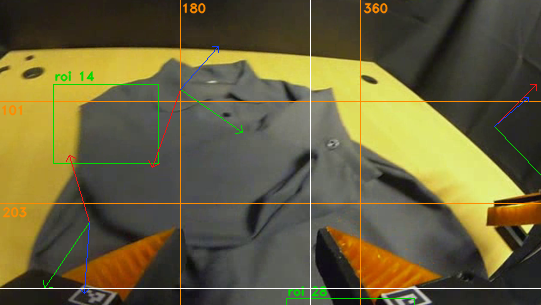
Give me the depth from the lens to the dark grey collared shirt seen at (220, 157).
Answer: Around 13.4 in
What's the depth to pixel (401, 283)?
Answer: Around 3.4 in
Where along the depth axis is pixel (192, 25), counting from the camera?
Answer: Around 20.7 in
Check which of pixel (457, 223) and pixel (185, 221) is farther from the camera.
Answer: Pixel (457, 223)
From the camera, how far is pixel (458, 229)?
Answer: Around 12.7 in
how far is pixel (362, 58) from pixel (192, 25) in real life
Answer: Around 21.0 in
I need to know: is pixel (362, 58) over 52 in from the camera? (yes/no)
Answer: No
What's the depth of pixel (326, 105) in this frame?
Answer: Around 18.9 in
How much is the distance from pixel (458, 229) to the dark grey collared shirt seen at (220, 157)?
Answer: Around 14.3 in
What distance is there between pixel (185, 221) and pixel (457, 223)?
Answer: Around 14.5 in
